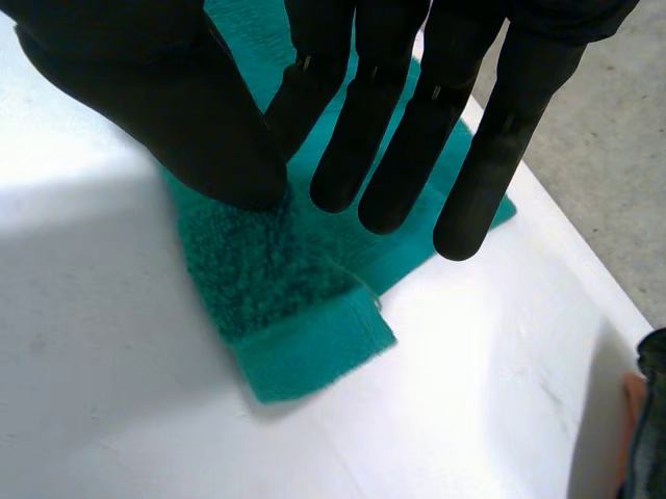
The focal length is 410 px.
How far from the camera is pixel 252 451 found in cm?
11.6

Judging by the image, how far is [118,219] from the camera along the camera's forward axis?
0.400ft

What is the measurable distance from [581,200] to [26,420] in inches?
25.26

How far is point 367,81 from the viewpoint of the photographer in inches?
5.13

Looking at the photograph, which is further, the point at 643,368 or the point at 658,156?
the point at 658,156

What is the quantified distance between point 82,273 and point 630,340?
0.491m

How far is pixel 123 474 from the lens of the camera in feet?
0.317

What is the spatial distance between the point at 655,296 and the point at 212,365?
24.55 inches

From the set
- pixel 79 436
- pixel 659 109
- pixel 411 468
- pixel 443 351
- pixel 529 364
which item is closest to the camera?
pixel 79 436

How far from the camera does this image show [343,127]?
0.431ft

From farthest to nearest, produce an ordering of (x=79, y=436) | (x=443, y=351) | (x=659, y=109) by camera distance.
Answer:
(x=659, y=109)
(x=443, y=351)
(x=79, y=436)

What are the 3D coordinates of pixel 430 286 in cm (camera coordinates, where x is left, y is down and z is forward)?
(-5.3, 2.1, 21.5)

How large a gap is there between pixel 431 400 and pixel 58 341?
0.445ft

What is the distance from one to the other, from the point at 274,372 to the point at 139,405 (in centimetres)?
3.8

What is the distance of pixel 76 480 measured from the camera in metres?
0.091

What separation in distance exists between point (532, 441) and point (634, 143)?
1.537 feet

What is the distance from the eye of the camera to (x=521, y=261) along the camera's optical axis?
13.24 inches

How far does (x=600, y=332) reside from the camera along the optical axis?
1.206 ft

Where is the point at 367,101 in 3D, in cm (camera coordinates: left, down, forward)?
(-1.2, -4.6, 13.0)

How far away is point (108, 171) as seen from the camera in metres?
0.127

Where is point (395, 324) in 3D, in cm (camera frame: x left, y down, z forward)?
(-2.9, 3.5, 18.0)

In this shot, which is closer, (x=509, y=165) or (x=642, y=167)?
(x=509, y=165)

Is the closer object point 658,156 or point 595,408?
point 595,408
